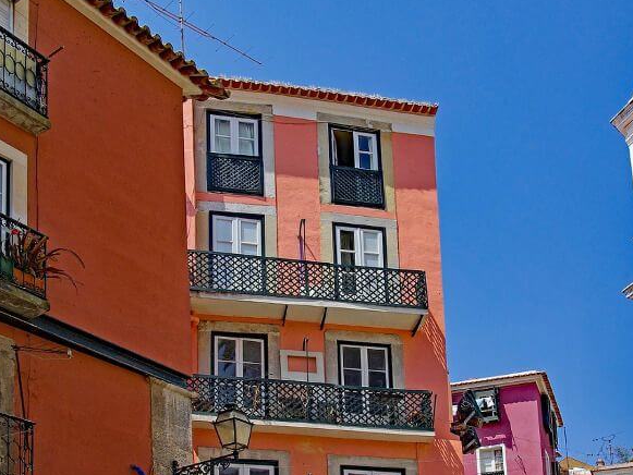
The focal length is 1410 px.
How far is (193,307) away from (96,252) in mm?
10445

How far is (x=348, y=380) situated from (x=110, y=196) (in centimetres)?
1137

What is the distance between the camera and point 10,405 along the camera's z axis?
14086 mm

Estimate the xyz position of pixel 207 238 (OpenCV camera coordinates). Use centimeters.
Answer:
(-212, 1, 2755)

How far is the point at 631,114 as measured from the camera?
112 ft

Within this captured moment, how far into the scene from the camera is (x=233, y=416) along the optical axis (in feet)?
50.5

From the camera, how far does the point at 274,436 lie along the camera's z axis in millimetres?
26143

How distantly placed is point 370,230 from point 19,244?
14.4 metres

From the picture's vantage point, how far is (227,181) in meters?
28.2

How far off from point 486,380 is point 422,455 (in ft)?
58.0

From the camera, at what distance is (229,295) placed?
26.7 metres

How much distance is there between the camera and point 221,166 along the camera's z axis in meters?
28.3

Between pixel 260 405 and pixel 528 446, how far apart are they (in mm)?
19274

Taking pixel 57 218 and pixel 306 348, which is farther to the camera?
pixel 306 348

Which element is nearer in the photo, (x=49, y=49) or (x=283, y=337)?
(x=49, y=49)

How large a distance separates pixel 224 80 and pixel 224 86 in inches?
5.7

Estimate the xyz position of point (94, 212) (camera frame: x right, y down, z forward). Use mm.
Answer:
(-2580, -285, 16428)

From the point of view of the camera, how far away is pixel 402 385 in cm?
2741

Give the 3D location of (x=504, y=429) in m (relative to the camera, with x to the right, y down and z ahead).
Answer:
(5.85, 5.96, 43.89)

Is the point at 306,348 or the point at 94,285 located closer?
the point at 94,285

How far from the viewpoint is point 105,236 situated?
54.1ft
